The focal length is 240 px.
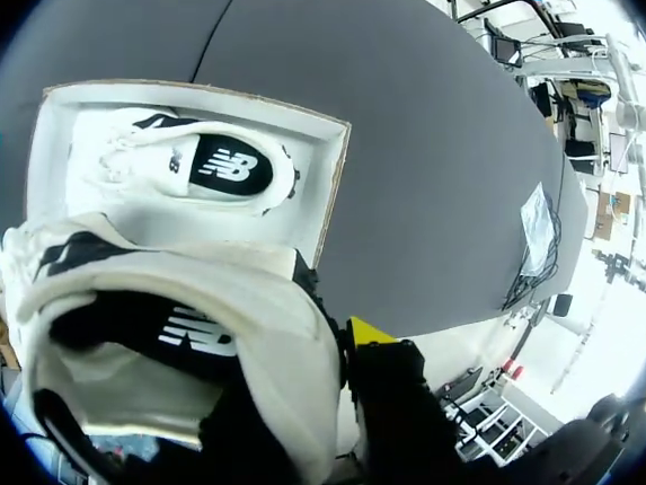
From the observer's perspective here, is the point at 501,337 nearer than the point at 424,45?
No

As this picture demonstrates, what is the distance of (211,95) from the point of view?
155 millimetres

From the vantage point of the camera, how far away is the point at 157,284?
72 mm

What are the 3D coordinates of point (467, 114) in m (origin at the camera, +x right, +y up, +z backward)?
(0.279, 0.246, -0.348)

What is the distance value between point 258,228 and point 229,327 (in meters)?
0.23

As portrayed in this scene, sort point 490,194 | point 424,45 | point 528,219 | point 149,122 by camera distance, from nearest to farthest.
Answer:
point 149,122 < point 424,45 < point 490,194 < point 528,219

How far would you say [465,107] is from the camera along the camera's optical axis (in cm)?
34.3

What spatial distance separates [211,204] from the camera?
19.9 centimetres

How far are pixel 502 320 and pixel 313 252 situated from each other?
322.1 centimetres

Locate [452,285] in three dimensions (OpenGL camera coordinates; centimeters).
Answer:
(27.8, -9.5, -45.2)

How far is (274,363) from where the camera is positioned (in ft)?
0.23

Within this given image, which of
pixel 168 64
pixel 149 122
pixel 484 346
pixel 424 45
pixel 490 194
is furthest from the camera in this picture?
pixel 484 346

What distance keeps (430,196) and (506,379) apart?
14.939ft

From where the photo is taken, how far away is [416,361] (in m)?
0.08

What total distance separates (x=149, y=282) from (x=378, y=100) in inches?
13.62

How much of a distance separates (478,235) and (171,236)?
559 millimetres

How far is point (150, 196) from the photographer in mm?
177

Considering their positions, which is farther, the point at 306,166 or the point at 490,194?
the point at 490,194

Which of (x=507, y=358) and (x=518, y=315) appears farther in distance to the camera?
(x=507, y=358)

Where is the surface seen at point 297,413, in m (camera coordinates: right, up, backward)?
(-0.008, -0.053, -0.060)

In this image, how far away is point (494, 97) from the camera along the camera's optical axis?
0.36 metres

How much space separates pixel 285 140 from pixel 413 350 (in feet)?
0.86

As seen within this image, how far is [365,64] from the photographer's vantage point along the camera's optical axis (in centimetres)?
27.2
